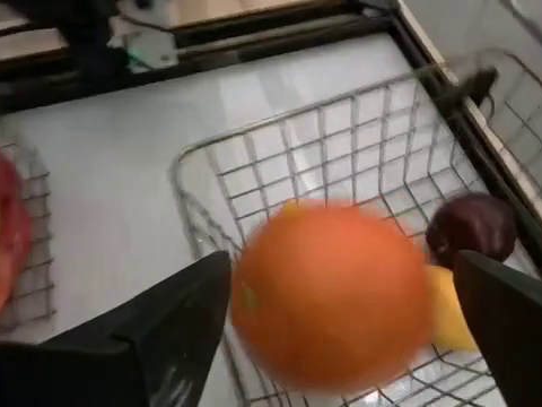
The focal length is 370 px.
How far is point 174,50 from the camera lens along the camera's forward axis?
0.482m

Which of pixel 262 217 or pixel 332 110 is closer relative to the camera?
pixel 262 217

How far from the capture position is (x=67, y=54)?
0.503 m

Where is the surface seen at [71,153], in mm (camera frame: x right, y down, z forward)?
(-232, -59, 449)

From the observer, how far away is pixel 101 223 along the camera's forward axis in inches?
15.62

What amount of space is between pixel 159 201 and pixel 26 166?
0.557 feet

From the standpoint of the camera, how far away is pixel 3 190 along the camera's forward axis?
36.4cm

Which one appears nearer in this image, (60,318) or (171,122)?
(60,318)

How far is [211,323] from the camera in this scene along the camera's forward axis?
91mm

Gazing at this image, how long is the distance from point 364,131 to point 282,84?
5.12 inches

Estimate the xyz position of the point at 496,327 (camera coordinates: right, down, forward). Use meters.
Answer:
(0.053, 0.029, 0.079)

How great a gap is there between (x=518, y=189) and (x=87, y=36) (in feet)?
1.583

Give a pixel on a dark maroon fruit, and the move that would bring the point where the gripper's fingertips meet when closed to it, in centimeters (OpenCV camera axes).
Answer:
(473, 230), offset (14.2, 0.2, 17.0)

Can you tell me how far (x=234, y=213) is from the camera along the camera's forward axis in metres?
0.339

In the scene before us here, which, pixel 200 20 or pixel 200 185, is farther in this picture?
pixel 200 20

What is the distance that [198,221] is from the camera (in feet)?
1.274

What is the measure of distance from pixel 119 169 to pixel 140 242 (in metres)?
0.103

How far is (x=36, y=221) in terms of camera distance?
1.322 ft
